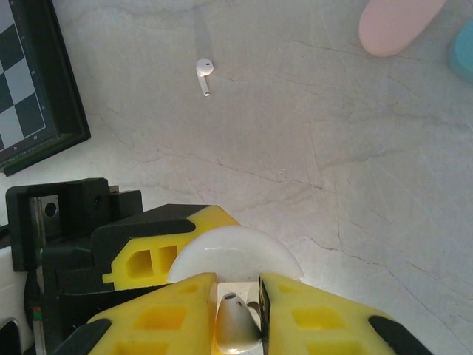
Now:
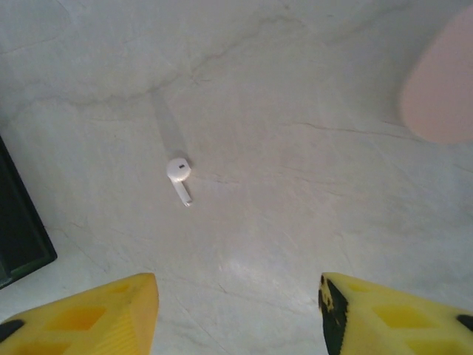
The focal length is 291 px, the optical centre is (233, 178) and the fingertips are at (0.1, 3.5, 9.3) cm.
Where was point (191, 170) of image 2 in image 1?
[214, 69]
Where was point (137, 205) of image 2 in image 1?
[166, 95]
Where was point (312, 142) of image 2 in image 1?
[301, 55]
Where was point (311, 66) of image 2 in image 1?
[310, 1]
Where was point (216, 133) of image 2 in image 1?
[237, 44]
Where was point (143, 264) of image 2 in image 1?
[162, 143]
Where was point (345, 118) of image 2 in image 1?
[326, 40]
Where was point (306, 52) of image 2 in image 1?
out of view
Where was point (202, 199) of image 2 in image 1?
[217, 92]
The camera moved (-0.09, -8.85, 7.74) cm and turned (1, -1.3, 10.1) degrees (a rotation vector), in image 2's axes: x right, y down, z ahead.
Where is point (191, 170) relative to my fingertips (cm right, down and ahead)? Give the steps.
Match in image 1: (214, 69)
Lens distortion: small
Corrected for the turn = (214, 69) rotated by (-1, 1.3, -10.1) degrees = (202, 79)
Disparity in y = 79 - 170 = -91 px
Pixels from centre = 79 - 178 = -99 px
Depth = (focal length · move down - pixels from centre · move ahead) / disparity = (291 · (-8.85) - (-99) · 7.74) / (-91) = (-2575.35 - (-766.26)) / (-91) = -1809.09 / (-91) = 19.9 cm
Right of the camera = (x - centre x) · depth / focal length = (191 - 233) · 19.9 / 291 = -2.9 cm
Down from the camera = (y - centre y) · depth / focal length = (170 - 178) · 19.9 / 291 = -0.5 cm
From the fingertips = (right, down, depth) - fingertips = (-2.9, -0.5, 19.9) - (0.1, 3.5, 9.3) = (-3.0, -4.0, 10.6) cm
Between the fingers? no
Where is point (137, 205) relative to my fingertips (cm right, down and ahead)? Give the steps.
Match in image 1: (166, 95)
Lens distortion: small
Corrected for the turn = (166, 95) rotated by (-1, 1.3, -10.1) degrees = (160, 113)
Disparity in y = 113 - 205 = -92 px
Pixels from centre = 113 - 178 = -65 px
Depth = (focal length · move down - pixels from centre · move ahead) / disparity = (291 · (-8.85) - (-65) · 7.74) / (-92) = (-2575.35 - (-503.1)) / (-92) = -2072.25 / (-92) = 22.5 cm
Right of the camera = (x - centre x) · depth / focal length = (137 - 233) · 22.5 / 291 = -7.4 cm
Down from the camera = (y - centre y) · depth / focal length = (205 - 178) · 22.5 / 291 = 2.1 cm
From the fingertips = (right, down, depth) - fingertips = (-7.4, 2.1, 22.5) - (0.1, 3.5, 9.3) = (-7.5, -1.4, 13.2) cm
Between the fingers? no
